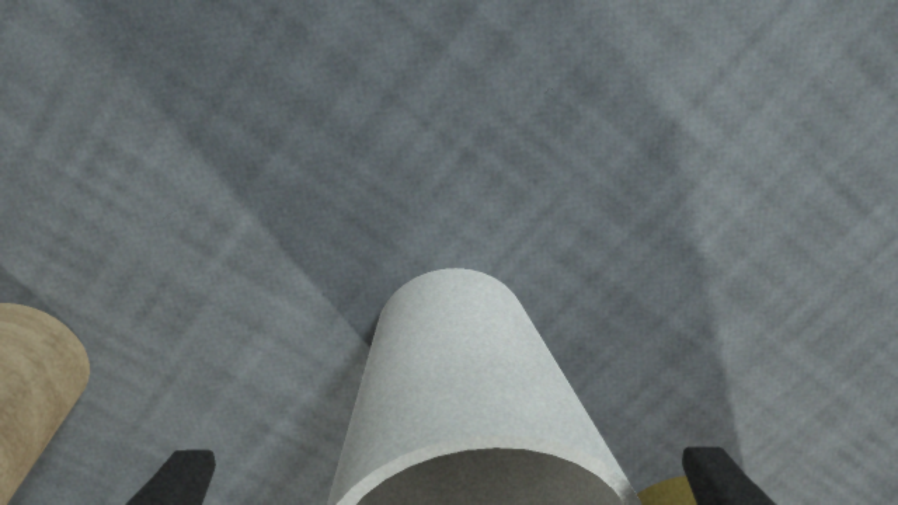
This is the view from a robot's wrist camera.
How far ahead of the fingertips is the spot at pixel 731,11, measured along the gripper's pointing direction?
89 millimetres
How far ahead of the fingertips is the cup, measured along the gripper's pointing direction?
16 millimetres
How far ahead of the fingertips is the spot at pixel 233,142, measured along the gripper's pointing direction?
82 millimetres
How far ahead of the fingertips is the spot at pixel 747,66, measured along the gripper's pointing direction?
90 millimetres
Where is the spot at pixel 747,66 left-right relative to the gripper fingers, and how far?
Right by 81 millimetres
how much do i slide the jaws over and up or down so they're lined up on the cup
Right by 4 millimetres / up by 2 millimetres
